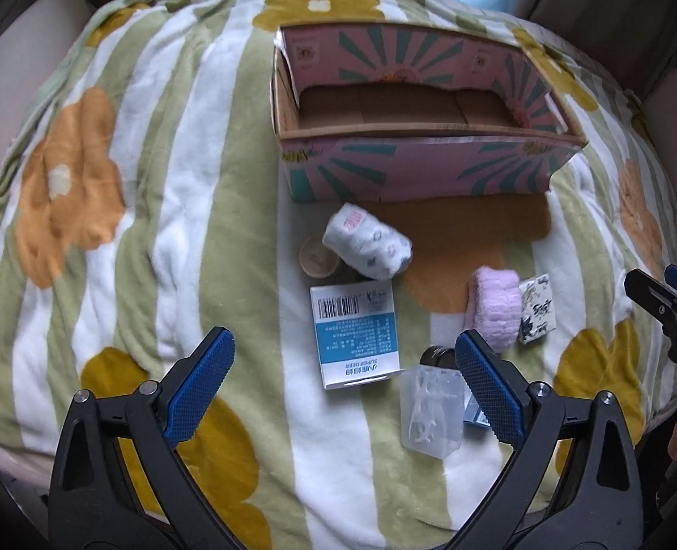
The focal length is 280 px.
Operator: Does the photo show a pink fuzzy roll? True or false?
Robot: true
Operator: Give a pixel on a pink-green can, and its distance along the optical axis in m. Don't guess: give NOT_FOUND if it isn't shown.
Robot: NOT_FOUND
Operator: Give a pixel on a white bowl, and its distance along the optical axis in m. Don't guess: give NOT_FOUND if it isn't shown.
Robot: NOT_FOUND
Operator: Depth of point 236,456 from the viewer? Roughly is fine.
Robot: 0.19 metres from the camera.
